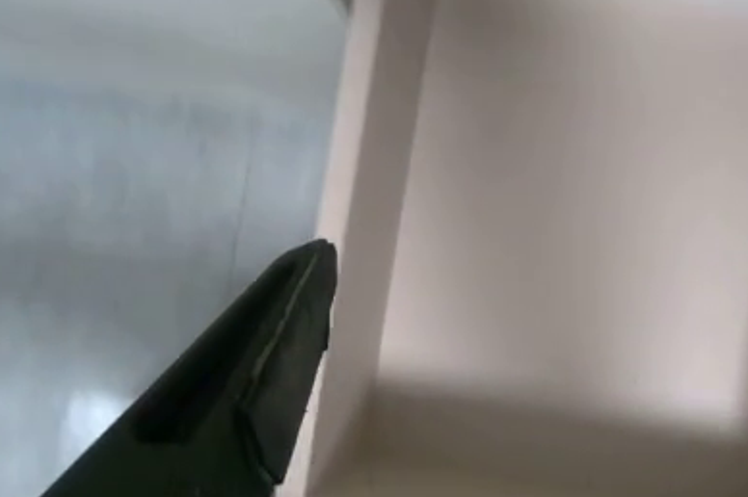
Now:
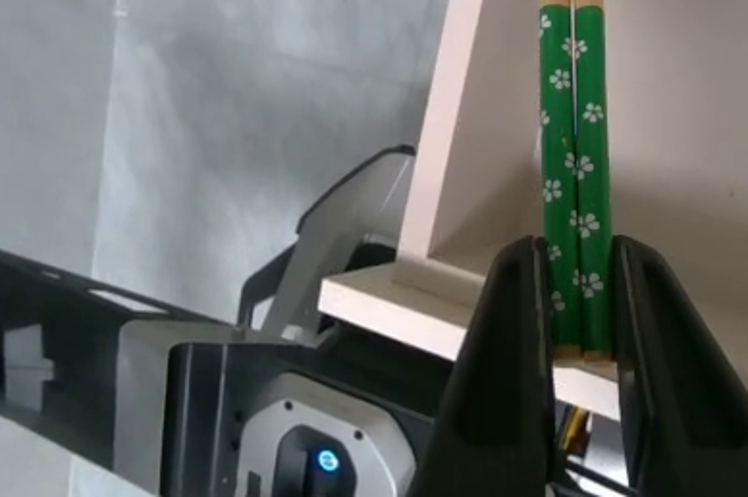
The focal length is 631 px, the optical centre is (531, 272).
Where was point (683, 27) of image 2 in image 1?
[485, 262]
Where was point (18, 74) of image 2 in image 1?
out of view
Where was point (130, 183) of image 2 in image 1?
out of view
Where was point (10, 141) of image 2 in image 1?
out of view
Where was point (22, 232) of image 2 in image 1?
out of view
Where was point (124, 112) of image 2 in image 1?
out of view
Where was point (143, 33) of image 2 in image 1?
out of view
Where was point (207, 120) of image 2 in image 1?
out of view
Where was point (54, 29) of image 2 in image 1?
out of view
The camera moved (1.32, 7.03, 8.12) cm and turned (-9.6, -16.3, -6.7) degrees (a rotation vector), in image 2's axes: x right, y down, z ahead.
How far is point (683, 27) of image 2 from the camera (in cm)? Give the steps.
Same point in image 1: (485, 262)
Lens distortion: small
With the camera's turn undone = (485, 262) rotated by (9.6, 16.3, 6.7) degrees = (675, 158)
Shift in y = 158 − 27 = 131 px
Pixels from centre = 158 − 272 = -114 px
Depth = (focal length × move down − pixels from centre × move ahead) ÷ shift = (631 × 7.03 − (-114) × 8.12) ÷ 131 = (4435.93 − (-925.68)) ÷ 131 = 5361.61 ÷ 131 = 40.9 cm
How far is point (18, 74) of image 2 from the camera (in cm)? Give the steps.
Same point in image 1: out of view, so can't triangulate
Depth ≈ 89.5 cm
